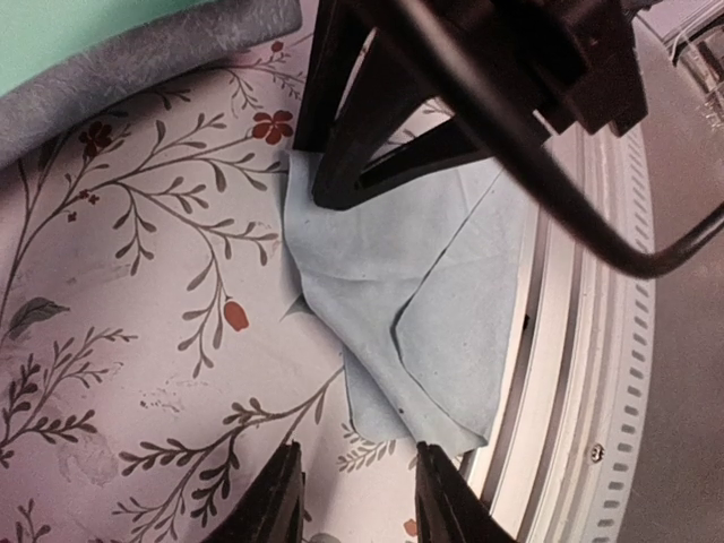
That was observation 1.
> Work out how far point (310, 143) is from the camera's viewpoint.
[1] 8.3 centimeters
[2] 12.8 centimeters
2
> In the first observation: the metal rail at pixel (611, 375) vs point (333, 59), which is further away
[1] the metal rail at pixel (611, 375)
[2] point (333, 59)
1
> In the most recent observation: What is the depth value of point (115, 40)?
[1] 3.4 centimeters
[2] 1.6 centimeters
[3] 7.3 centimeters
3
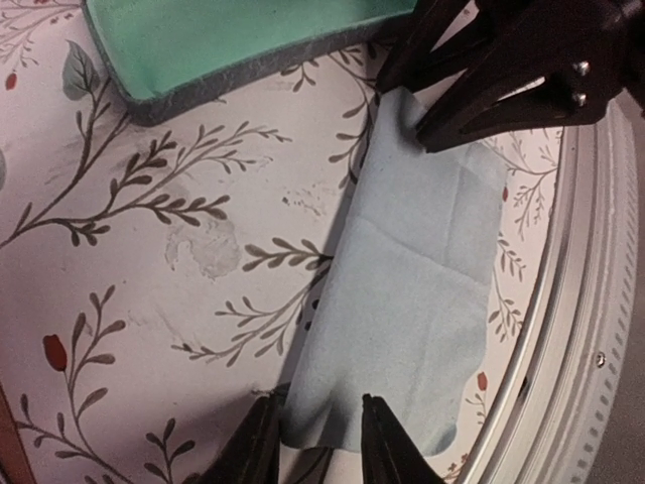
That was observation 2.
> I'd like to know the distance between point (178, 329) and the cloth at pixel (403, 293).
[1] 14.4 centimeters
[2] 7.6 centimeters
2
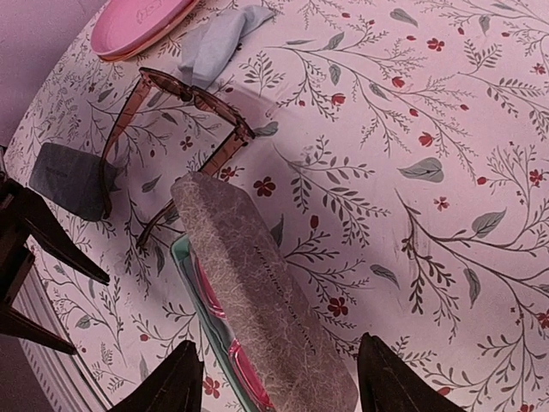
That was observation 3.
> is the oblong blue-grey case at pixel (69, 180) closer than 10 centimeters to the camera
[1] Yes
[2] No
2
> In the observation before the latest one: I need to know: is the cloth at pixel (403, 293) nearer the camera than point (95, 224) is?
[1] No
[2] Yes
1
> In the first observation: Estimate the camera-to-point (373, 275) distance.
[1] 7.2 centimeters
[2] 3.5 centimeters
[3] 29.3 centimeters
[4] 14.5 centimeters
4
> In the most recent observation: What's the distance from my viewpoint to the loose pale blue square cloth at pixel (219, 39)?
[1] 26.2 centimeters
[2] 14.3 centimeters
1
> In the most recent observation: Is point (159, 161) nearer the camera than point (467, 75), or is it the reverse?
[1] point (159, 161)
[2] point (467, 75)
2
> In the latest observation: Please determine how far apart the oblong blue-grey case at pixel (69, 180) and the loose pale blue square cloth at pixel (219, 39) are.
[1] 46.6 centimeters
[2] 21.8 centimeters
2
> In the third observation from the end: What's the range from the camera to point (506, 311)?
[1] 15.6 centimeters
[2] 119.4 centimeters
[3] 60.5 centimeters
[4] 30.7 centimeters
1
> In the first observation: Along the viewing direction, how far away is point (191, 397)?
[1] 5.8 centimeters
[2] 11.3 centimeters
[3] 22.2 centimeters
2
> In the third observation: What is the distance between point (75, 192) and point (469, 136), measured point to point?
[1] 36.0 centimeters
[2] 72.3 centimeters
1
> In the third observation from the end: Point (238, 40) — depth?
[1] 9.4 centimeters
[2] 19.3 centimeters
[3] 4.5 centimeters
1
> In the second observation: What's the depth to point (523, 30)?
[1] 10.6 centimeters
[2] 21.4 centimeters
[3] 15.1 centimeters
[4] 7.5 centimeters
4
